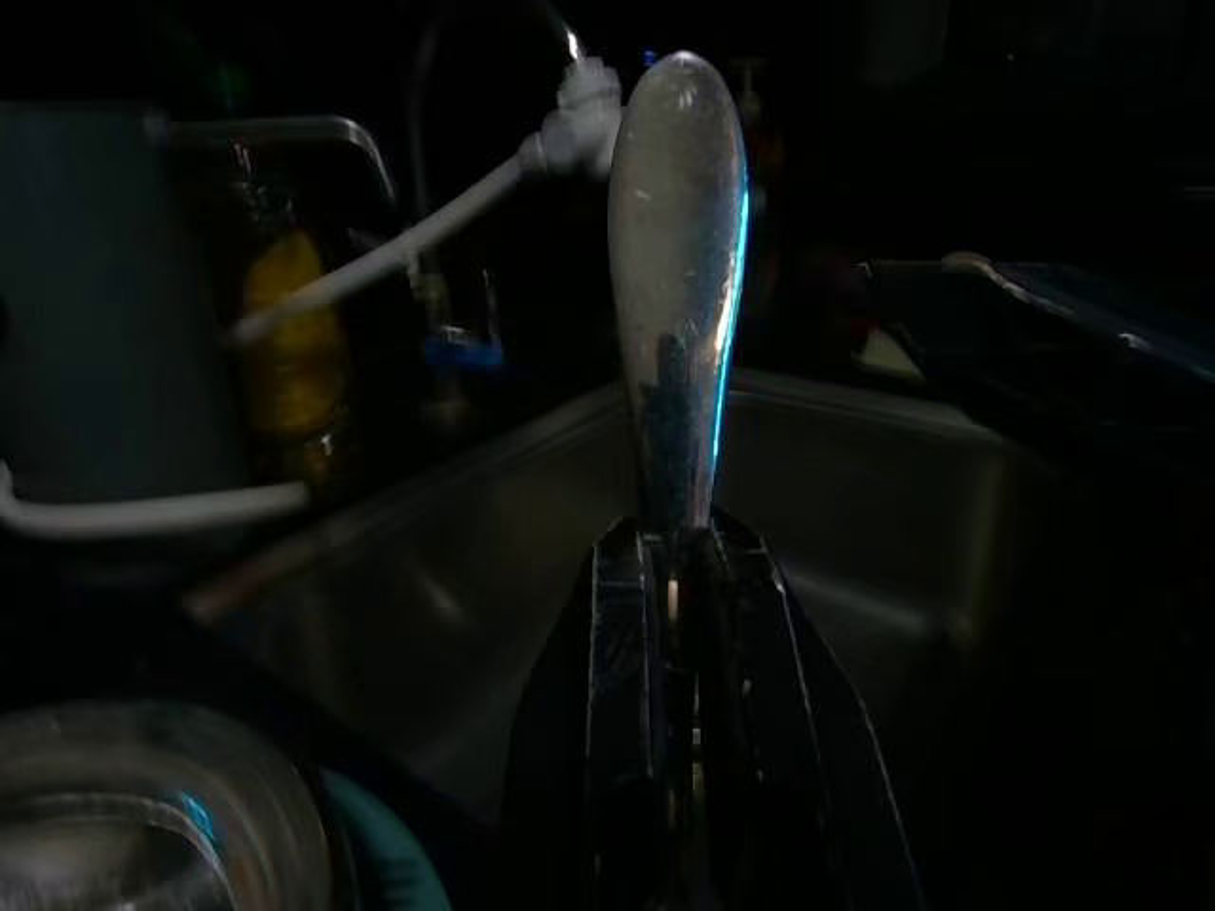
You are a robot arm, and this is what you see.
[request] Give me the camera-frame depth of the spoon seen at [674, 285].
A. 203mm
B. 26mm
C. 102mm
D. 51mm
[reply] C
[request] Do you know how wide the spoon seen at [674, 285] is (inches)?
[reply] 0.7in
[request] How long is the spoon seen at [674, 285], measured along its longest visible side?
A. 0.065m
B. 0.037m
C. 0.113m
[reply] A
